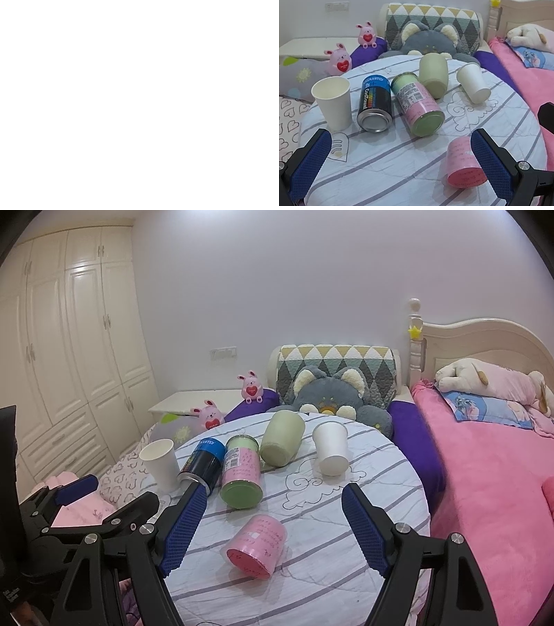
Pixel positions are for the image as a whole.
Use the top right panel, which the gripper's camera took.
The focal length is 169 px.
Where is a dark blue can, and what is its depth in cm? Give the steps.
Location: (375, 103)
Endpoints: (359, 101), (391, 106)
Apparent size = sqrt((391 - 359)^2 + (106 - 101)^2) = 32 px
True size: about 6.0 cm
Distance = focal length * true size / apparent size = 169 * 6.0 / 32 = 31.7 cm
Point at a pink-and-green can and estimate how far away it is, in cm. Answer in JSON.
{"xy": [417, 107], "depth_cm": 28.8}
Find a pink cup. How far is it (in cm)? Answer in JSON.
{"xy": [462, 163], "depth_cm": 19.8}
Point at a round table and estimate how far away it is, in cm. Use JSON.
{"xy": [403, 188], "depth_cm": 21.7}
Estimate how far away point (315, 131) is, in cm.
30.1
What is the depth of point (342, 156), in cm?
25.9
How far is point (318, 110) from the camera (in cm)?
35.3
